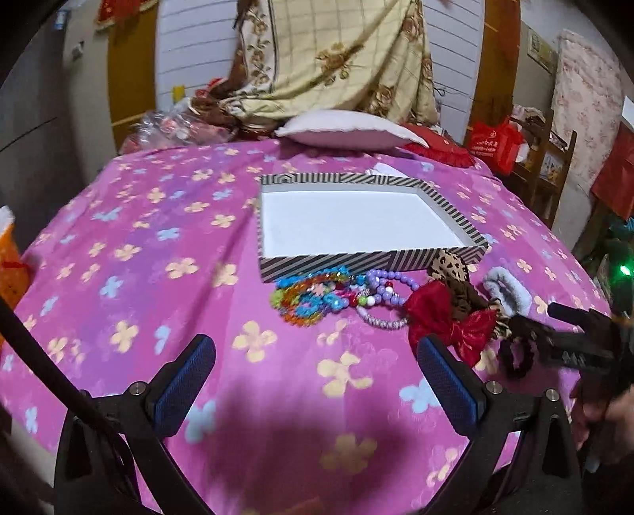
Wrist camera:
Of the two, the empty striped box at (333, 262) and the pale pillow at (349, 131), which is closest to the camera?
empty striped box
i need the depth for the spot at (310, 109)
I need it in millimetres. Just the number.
816
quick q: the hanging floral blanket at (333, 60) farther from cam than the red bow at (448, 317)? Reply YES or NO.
YES
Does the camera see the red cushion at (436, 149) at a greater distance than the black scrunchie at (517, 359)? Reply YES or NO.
YES
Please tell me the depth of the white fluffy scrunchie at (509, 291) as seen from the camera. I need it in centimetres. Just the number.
23.8
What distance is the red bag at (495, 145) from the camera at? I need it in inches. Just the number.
36.7
